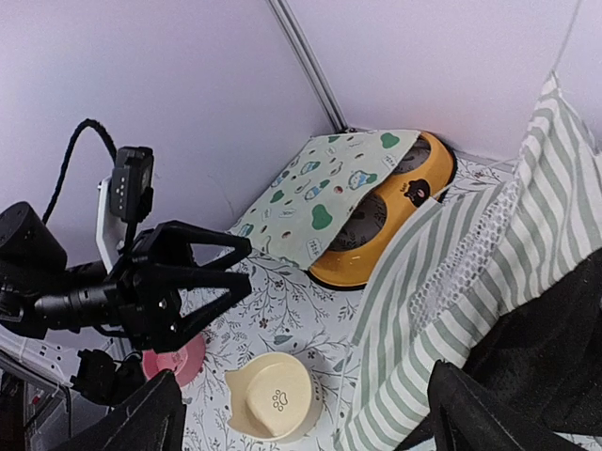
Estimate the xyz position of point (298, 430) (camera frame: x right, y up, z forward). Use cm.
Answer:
(-0.5, -25.4, 33.6)

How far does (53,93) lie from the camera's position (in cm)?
42.4

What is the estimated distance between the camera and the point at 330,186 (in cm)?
56.5

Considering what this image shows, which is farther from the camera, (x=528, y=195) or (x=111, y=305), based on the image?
(x=111, y=305)

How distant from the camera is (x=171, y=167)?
0.631 m

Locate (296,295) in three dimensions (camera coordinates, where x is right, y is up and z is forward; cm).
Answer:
(-0.9, -11.8, 51.7)

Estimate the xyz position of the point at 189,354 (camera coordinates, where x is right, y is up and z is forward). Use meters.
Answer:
(-0.187, -0.217, 0.479)

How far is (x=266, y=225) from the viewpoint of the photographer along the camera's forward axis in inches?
23.71

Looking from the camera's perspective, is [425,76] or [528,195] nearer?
[528,195]

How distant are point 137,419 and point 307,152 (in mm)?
753

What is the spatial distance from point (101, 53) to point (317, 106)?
53.6cm

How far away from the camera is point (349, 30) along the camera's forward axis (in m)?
0.558

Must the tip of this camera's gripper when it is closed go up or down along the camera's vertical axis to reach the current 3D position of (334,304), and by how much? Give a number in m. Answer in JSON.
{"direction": "down", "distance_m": 0.070}

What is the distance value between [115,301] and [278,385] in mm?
290

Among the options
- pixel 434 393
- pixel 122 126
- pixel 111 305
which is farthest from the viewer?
pixel 122 126

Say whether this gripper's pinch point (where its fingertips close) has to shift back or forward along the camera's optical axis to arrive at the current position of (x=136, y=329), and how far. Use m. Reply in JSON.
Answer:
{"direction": "forward", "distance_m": 0.108}

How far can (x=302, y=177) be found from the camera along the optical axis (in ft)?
2.273

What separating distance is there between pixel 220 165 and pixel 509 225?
0.620 meters

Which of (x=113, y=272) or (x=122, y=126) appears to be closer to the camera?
(x=113, y=272)

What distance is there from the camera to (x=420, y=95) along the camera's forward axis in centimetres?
55.7

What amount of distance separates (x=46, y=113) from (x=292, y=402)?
63.0 centimetres

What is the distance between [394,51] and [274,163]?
39.7 cm

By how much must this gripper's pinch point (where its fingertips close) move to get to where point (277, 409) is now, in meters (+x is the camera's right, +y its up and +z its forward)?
(-0.034, -0.199, 0.290)

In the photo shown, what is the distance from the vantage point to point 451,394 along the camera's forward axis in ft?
0.255

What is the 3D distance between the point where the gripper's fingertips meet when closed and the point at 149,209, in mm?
192

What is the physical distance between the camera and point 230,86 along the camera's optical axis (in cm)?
64.3

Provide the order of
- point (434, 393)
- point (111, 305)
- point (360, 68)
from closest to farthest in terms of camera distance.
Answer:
point (434, 393), point (111, 305), point (360, 68)
